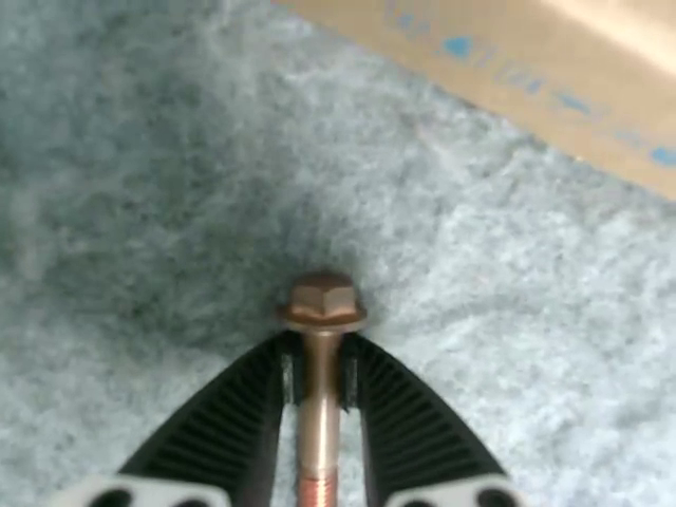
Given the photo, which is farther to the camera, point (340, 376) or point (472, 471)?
point (340, 376)

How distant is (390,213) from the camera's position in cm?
11.1

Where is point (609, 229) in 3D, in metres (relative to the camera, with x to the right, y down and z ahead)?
(0.061, -0.006, 0.113)

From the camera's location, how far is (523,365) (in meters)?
0.12

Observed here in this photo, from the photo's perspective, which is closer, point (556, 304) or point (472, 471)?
point (472, 471)

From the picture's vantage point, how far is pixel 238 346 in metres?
0.12

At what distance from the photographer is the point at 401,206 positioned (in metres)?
0.11

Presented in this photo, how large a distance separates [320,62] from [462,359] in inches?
3.04

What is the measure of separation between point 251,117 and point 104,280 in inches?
2.02

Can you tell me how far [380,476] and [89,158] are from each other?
9.1 cm

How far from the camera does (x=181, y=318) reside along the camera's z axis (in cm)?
11.4

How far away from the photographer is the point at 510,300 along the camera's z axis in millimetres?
115

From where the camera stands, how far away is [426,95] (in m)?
0.11

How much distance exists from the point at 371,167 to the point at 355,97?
16 millimetres

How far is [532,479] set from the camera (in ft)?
0.40

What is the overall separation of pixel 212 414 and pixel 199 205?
47 mm

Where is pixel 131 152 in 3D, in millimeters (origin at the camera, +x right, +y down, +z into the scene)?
(-49, -23, 107)

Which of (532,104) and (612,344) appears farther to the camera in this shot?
(612,344)

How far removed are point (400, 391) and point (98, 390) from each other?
0.241 ft

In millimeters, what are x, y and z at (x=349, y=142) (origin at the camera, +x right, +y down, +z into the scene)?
(0, -26, 109)

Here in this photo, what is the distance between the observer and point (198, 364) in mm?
115
